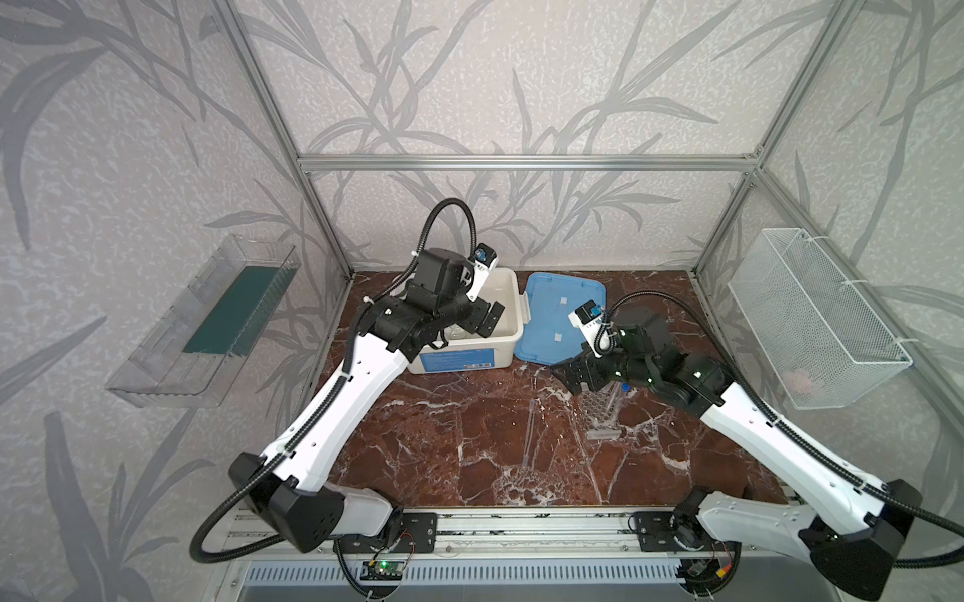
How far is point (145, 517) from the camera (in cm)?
58.6
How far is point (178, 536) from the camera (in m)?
0.644
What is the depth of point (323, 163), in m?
0.958
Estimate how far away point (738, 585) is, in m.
0.699
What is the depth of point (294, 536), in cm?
39.8
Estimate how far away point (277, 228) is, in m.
0.921
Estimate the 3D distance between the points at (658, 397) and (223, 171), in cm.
91.7
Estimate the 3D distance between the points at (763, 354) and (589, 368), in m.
0.453
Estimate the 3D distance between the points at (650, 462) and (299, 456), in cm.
74.2
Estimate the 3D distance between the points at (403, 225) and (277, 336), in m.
0.465
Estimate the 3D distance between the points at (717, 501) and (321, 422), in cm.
64.1
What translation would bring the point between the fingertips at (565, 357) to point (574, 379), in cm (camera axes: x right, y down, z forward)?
-0.2, 2.1, -10.2
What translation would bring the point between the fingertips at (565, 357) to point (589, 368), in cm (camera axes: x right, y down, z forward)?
2.3, 0.3, -10.6
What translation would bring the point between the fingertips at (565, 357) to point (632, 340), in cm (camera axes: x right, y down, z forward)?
6.9, -5.3, -18.3
